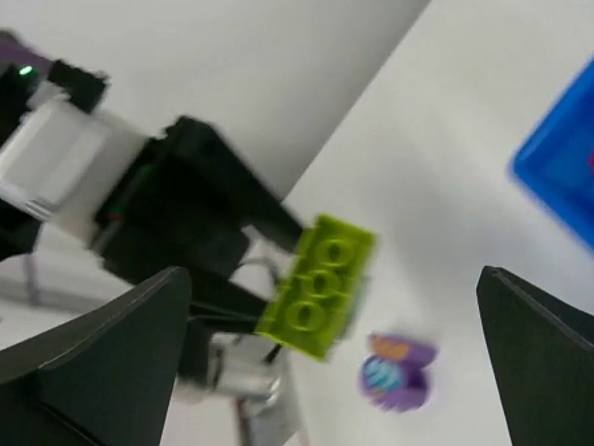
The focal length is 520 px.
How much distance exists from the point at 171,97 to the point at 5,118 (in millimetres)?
548

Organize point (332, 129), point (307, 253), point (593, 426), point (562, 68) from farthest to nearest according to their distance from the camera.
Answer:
point (332, 129) → point (562, 68) → point (307, 253) → point (593, 426)

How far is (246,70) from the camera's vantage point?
77.6 centimetres

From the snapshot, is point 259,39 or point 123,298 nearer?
point 123,298

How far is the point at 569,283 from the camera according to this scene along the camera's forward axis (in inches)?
14.84

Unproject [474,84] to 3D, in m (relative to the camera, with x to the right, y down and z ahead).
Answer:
(0.187, -0.147, 0.529)

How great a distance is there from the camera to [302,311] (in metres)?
0.242

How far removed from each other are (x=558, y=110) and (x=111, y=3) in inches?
22.98

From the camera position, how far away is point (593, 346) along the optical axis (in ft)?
0.272

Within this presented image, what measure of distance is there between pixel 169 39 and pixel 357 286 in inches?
23.41

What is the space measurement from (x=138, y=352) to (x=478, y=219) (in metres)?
0.413

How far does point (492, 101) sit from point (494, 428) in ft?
0.990

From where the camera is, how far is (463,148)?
1.691ft

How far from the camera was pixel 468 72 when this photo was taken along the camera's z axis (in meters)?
0.543

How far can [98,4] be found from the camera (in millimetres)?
683

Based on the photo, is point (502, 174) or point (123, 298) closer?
point (123, 298)

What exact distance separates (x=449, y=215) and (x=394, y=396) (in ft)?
0.590

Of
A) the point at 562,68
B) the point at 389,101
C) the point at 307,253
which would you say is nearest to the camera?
the point at 307,253

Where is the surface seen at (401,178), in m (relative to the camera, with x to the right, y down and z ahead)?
(0.120, -0.052, 0.588)

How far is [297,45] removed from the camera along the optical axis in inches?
29.95

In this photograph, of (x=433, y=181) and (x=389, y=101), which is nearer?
(x=433, y=181)

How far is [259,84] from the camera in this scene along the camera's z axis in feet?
2.607

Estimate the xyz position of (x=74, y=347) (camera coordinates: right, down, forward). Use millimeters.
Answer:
(-37, 21, 92)
